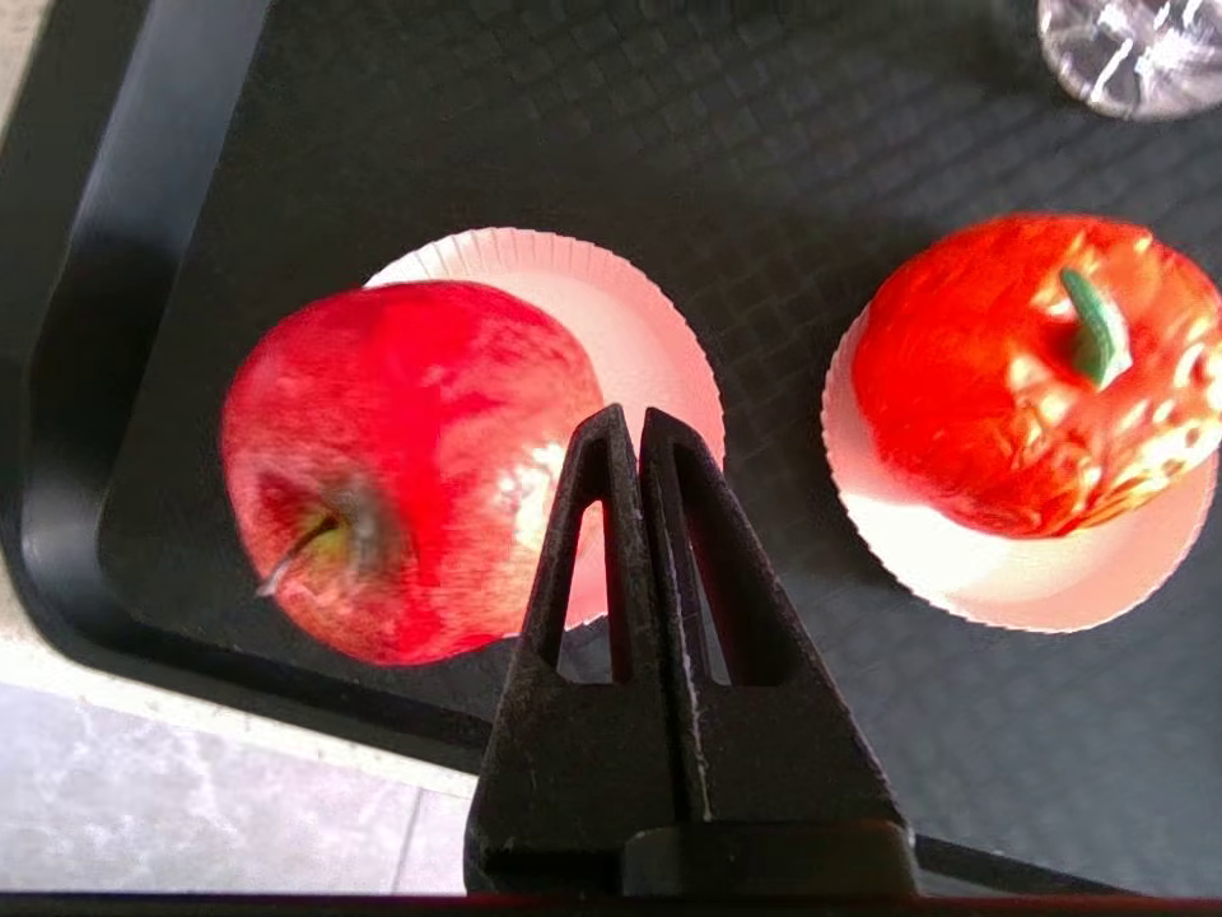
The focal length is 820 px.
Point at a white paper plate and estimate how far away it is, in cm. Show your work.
Pixel: (565, 275)
Edge pixels: (439, 239), (719, 404)
Apparent size = √((719 − 439)² + (404 − 239)²) = 325 px
Physical size ≈ 9.2 cm
Distance = focal length × physical size / apparent size = 820 × 9.2 / 325 = 23.2 cm
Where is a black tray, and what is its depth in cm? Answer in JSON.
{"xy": [758, 144], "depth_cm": 25.4}
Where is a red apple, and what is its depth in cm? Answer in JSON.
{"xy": [413, 396], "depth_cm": 14.8}
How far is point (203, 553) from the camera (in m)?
0.234
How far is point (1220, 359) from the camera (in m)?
0.192
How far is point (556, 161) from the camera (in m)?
0.251
